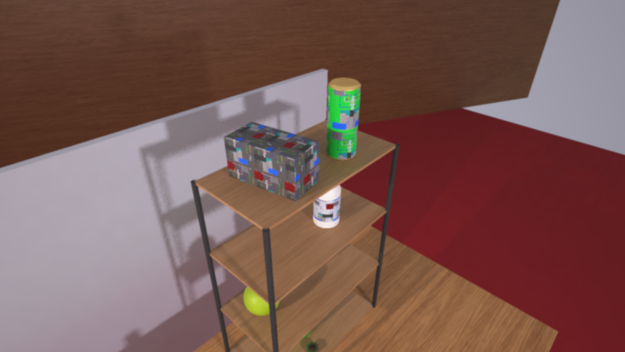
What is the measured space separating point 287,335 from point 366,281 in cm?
37.4

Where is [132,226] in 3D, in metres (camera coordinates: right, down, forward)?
(-0.405, 0.113, 0.837)

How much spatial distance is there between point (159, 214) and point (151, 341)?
393 mm

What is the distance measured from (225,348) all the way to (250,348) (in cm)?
5.7

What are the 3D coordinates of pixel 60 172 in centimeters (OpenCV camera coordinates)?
(-46.4, -0.7, 68.8)

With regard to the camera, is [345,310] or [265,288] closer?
[265,288]

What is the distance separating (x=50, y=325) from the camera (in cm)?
78.7

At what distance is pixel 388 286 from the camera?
3.337 feet

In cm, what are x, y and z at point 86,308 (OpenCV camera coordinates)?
(-50.6, 29.7, 83.3)

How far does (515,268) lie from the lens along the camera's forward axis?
7.616 feet

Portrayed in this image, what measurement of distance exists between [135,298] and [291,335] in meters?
0.449

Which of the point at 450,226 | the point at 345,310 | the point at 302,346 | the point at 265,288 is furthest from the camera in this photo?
the point at 450,226

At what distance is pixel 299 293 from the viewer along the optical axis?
0.796m

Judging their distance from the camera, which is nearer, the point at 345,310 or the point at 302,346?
the point at 302,346

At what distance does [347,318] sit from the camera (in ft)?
3.034

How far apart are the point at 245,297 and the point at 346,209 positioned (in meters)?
0.271

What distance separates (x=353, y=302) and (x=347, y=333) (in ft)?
0.308

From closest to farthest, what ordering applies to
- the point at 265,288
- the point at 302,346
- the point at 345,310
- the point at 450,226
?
the point at 265,288 → the point at 302,346 → the point at 345,310 → the point at 450,226

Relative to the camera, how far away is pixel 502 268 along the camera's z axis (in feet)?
7.614

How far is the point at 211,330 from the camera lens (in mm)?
1188

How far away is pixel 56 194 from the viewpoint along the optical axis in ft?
2.286

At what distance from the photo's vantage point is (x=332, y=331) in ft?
2.929
